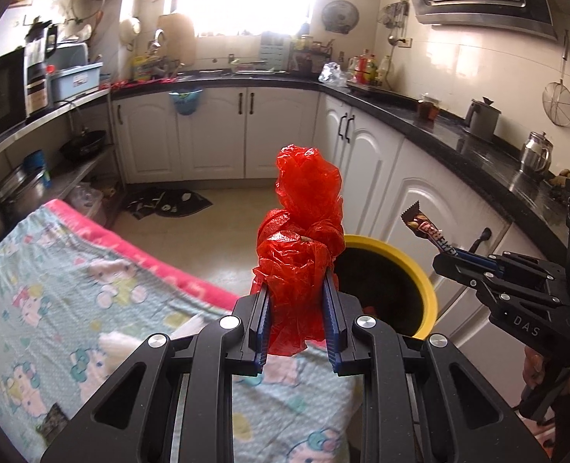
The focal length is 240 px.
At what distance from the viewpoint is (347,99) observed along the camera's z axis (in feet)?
2.67

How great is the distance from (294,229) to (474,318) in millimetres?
469

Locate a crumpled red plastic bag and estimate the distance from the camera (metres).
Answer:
(301, 238), 0.115 metres

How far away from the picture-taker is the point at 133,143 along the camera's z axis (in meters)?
1.18

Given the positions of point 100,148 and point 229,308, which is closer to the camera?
point 229,308

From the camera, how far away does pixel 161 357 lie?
5.9 cm

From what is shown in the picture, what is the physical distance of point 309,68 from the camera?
1.41 m

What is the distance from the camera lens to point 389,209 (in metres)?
0.67

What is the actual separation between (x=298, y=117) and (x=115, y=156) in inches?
46.03

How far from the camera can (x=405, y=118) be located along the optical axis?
532mm

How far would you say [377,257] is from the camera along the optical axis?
48.5 cm

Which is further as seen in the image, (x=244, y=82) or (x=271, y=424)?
(x=244, y=82)

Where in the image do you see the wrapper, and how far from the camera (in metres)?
(429, 234), 0.159 metres

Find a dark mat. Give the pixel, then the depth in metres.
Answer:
(166, 204), 1.340 metres

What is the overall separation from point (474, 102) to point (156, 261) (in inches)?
42.60

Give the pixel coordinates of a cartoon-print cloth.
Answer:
(63, 292)

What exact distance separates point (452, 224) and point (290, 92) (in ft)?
3.65

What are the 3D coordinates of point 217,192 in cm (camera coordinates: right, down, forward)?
(-44.0, -25.2, 150.3)

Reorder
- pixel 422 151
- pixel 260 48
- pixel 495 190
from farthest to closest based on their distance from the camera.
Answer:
pixel 260 48 → pixel 422 151 → pixel 495 190

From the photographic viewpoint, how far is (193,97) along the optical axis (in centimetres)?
101.8

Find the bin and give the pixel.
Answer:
[418, 280]

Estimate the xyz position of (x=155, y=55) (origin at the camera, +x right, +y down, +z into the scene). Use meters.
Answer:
(-0.897, -1.167, 1.101)
